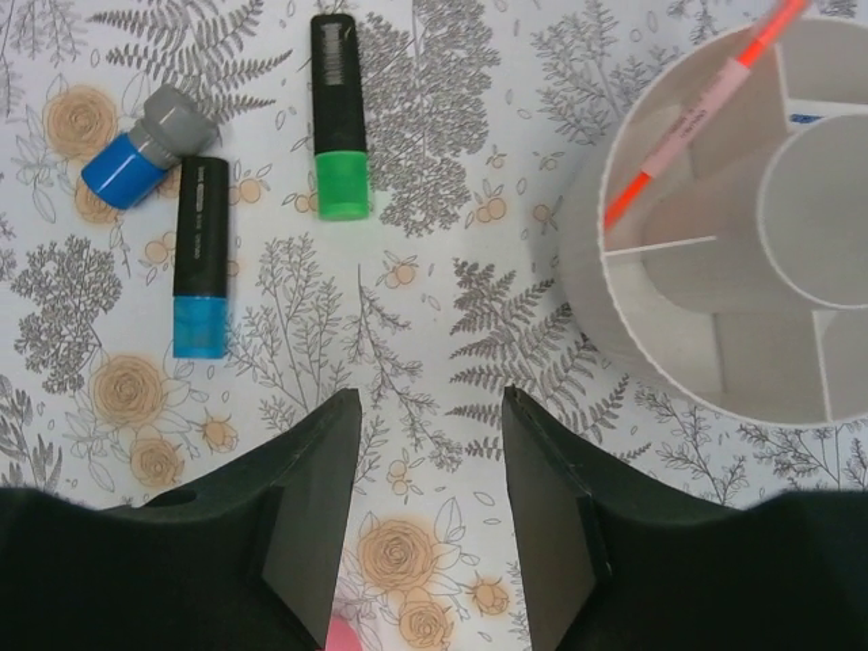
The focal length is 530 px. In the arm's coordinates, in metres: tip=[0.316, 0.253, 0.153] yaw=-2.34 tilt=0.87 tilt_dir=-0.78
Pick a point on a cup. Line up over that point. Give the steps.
Cup: at (597, 271)
Where the gripper would land: (429, 367)
Offset right in the image ≈ 0.062 m
Offset up in the image ≈ 0.041 m
Image right, in the arm's axes = (cos(yaw), sin(yaw)) = (cos(-2.34), sin(-2.34)) = (-0.696, -0.718)
Image up, in the arm's axes = (-sin(yaw), cos(yaw)) = (0.718, -0.696)
Move = offset right × image right + offset up × image up = 0.062 × (-0.696, -0.718) + 0.041 × (0.718, -0.696) = (-0.014, -0.073) m
New position = tip + move = (0.316, 0.253) + (-0.014, -0.073) = (0.302, 0.180) m
Length of the move = √((-0.014)² + (-0.073)²) = 0.074 m
Lined up before the move (within 0.02 m)? 0.074 ≥ 0.02, so no
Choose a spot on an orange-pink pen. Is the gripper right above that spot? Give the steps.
Orange-pink pen: at (699, 109)
Where the gripper would land: (429, 367)
Offset right in the image ≈ 0.101 m
Offset up in the image ≈ 0.102 m
Image right, in the arm's axes = (cos(yaw), sin(yaw)) = (cos(-2.34), sin(-2.34)) = (-0.696, -0.718)
Image up, in the arm's axes = (-sin(yaw), cos(yaw)) = (0.718, -0.696)
Move = offset right × image right + offset up × image up = 0.101 × (-0.696, -0.718) + 0.102 × (0.718, -0.696) = (0.003, -0.144) m
New position = tip + move = (0.316, 0.253) + (0.003, -0.144) = (0.319, 0.109) m
Length of the move = √(0.003² + (-0.144)²) = 0.144 m
Lined up (within 0.02 m)? 0.144 ≥ 0.02, so no
